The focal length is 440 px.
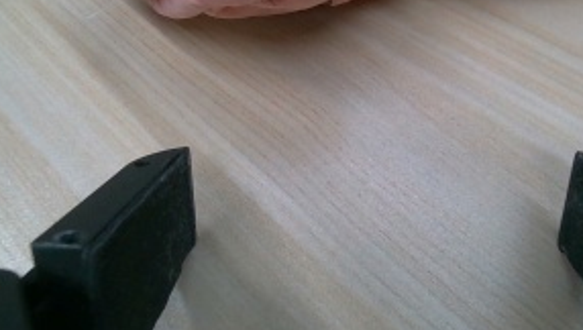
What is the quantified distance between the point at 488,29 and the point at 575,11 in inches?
1.15

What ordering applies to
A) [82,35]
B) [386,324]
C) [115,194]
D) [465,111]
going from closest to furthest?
1. [115,194]
2. [386,324]
3. [465,111]
4. [82,35]

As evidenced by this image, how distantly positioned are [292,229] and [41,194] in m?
0.06

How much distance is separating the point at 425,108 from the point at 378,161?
0.02m

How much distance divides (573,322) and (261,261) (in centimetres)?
6.7

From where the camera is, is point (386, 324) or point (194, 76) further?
point (194, 76)

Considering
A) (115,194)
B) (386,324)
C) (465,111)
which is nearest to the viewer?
(115,194)

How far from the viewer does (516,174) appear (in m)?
0.10

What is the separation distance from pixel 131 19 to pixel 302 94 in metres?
0.06

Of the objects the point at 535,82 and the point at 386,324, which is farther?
the point at 535,82

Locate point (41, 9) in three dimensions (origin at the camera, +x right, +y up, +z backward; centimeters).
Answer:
(-7.6, 4.8, -14.1)

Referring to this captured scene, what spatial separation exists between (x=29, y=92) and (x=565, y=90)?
0.15 m

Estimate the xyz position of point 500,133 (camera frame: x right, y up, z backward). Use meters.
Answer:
(0.054, 0.008, -0.109)

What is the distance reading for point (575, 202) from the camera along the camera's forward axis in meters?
0.08

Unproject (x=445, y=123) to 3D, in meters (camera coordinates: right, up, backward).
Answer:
(0.040, 0.011, -0.111)

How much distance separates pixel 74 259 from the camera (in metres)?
0.06

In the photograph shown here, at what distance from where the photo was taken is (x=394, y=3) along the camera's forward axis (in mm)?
131

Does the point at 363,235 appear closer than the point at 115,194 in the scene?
No

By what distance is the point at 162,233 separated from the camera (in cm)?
7.5

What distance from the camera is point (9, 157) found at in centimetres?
11.8

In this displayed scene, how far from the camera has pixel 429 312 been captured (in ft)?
0.30

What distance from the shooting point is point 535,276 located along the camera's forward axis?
0.09 m

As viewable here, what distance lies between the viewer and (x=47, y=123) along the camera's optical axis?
4.78 inches
